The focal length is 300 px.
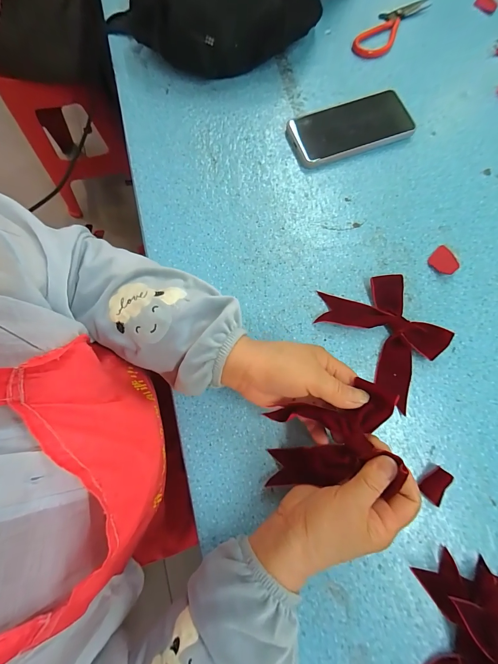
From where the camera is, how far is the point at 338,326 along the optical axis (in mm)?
347

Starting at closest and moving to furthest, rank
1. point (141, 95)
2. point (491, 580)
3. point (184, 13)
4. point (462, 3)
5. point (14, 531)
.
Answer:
point (14, 531), point (491, 580), point (184, 13), point (141, 95), point (462, 3)

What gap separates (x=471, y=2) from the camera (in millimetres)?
473

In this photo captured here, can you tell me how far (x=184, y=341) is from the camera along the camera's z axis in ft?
0.87

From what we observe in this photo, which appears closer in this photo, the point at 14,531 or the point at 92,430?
the point at 14,531

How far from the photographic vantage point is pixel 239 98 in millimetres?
425

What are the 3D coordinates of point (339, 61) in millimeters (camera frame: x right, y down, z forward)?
(133, -397, 437)

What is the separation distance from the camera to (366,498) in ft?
0.76

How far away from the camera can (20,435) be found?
7.31 inches

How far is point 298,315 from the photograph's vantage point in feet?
1.15

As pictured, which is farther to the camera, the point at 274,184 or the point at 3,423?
the point at 274,184

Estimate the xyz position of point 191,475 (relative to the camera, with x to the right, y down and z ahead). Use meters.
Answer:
(-0.059, 0.148, 0.307)

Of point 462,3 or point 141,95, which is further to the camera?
point 462,3

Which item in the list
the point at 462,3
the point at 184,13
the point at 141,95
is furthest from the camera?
the point at 462,3

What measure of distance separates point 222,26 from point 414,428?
1.775 feet

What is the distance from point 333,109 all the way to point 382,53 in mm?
143

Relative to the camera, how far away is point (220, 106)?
0.42 metres

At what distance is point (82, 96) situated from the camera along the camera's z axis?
2.498 ft

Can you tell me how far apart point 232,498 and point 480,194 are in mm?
484

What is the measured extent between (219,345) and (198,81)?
1.370 feet

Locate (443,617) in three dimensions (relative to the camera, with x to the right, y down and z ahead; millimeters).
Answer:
(184, 270, 281)

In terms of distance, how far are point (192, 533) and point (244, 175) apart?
1.558 feet

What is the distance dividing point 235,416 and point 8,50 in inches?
37.70
